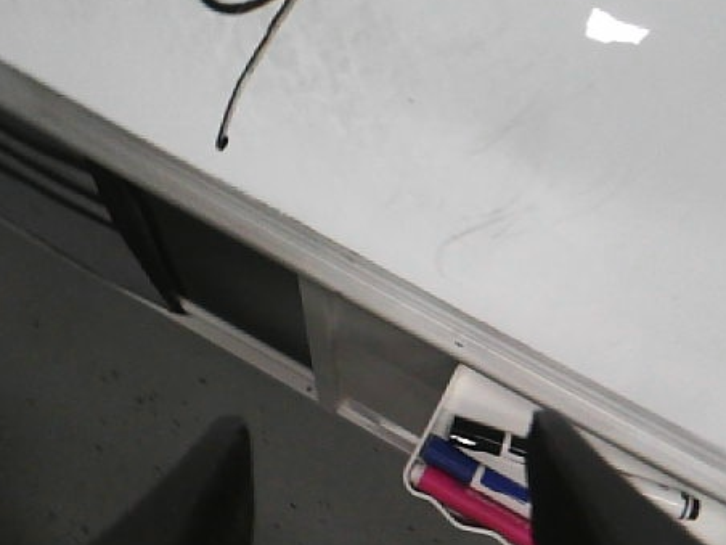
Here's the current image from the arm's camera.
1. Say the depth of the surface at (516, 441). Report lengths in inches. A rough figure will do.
18 inches.
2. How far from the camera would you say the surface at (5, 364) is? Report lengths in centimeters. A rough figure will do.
120 centimeters.
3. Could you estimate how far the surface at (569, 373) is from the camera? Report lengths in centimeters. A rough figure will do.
31 centimeters.
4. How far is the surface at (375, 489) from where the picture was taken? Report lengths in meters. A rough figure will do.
1.12 meters.
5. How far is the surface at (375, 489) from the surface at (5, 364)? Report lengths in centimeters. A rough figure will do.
58 centimeters.
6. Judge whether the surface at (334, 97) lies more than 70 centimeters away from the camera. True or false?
False.
